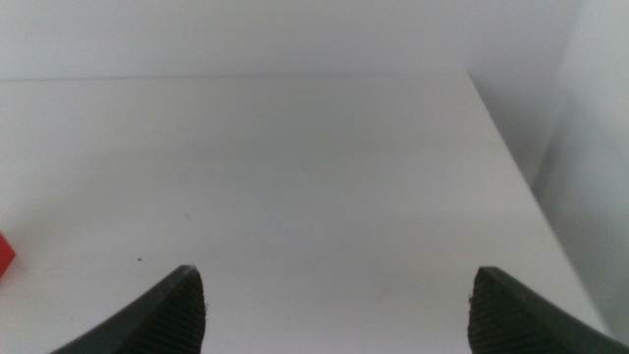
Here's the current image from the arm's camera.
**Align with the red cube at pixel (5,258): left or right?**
Left

